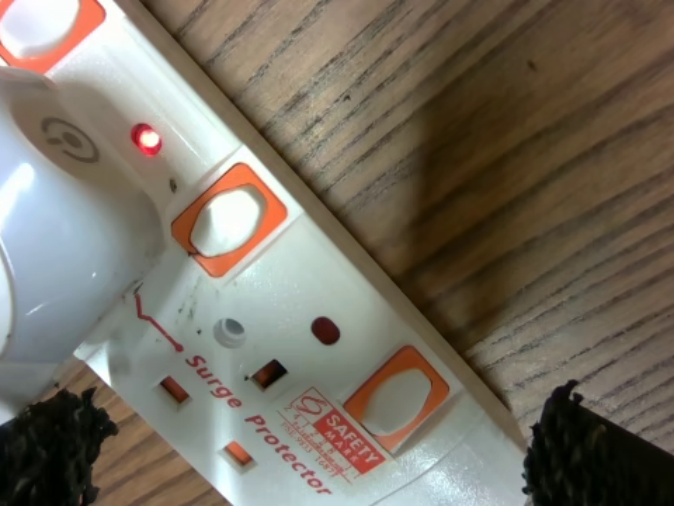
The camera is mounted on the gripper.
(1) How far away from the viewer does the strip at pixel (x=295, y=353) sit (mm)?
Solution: Approx. 102mm
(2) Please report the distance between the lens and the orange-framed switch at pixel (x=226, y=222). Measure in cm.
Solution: Approx. 9.6cm
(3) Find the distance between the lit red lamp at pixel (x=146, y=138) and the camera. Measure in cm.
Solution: Approx. 9.4cm
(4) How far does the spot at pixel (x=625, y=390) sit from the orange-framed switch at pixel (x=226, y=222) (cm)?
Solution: Approx. 11.2cm
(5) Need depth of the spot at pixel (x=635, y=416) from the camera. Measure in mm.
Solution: Approx. 125mm
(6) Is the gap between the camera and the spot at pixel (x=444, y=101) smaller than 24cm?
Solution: Yes
